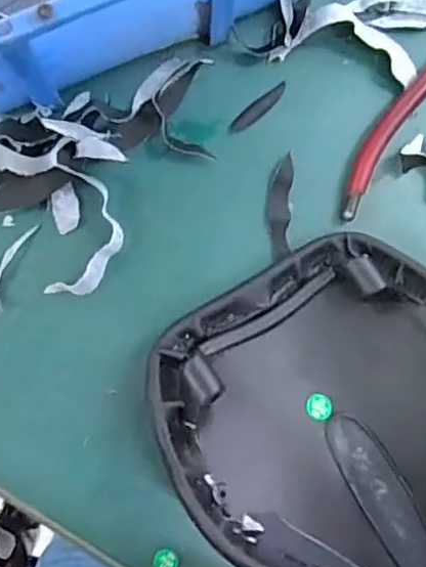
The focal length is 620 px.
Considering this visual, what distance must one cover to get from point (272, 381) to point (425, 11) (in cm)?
19.1

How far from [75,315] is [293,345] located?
3.87 inches

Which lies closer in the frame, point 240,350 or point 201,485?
point 201,485

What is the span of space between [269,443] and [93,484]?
0.258 ft

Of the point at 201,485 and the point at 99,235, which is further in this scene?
the point at 99,235

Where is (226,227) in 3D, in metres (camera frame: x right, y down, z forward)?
(0.006, -0.026, 0.288)

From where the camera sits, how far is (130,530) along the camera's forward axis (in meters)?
0.273

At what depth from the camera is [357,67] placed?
0.956 ft

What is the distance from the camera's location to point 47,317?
0.929 feet

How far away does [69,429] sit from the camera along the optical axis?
27.7 centimetres

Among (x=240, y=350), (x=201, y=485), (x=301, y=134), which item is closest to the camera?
(x=201, y=485)

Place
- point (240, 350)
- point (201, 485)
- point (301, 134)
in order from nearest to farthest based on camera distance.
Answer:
point (201, 485) < point (240, 350) < point (301, 134)

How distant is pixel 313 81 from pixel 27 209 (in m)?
0.150

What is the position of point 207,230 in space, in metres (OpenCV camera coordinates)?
(-0.003, -0.025, 0.289)

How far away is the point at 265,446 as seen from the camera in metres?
0.253

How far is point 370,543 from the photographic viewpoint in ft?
0.820

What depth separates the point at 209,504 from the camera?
0.228 meters

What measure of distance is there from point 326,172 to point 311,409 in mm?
109

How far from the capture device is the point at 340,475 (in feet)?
0.829

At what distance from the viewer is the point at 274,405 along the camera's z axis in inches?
10.20

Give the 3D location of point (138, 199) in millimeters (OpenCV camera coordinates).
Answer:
(-35, -40, 289)

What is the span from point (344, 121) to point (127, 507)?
198 mm

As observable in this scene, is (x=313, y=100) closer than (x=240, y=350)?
No
